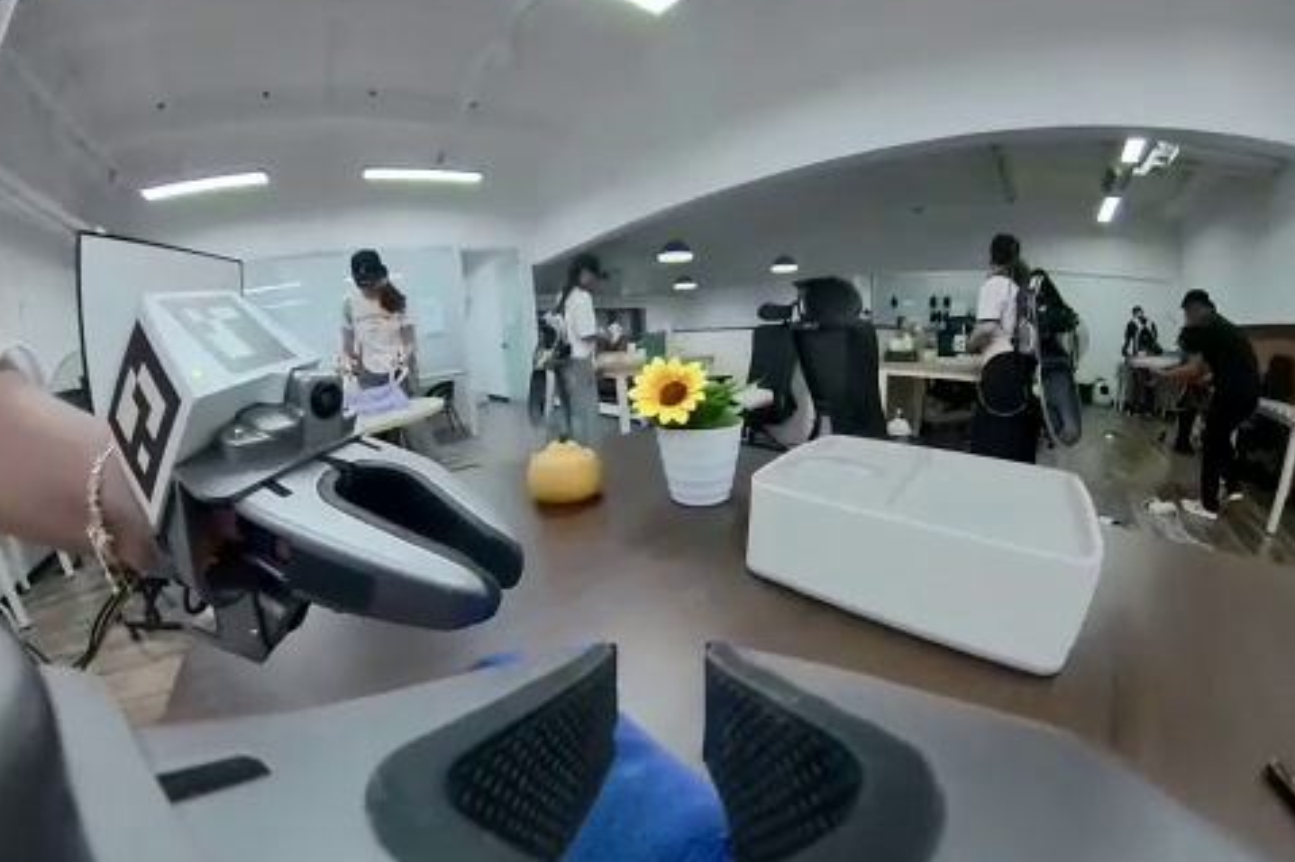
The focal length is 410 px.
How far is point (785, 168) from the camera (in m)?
2.465
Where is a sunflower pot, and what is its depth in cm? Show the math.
Position in the image: (701, 460)
Edge pixels: (663, 466), (736, 466)
Size in the image = 736 − 663 = 73 px
Actual size ≈ 8.8 cm
Depth = focal length × actual size ÷ size in the image = 410 × 8.8 ÷ 73 = 49.4 cm
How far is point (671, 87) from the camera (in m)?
2.845
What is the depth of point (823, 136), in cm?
220.1
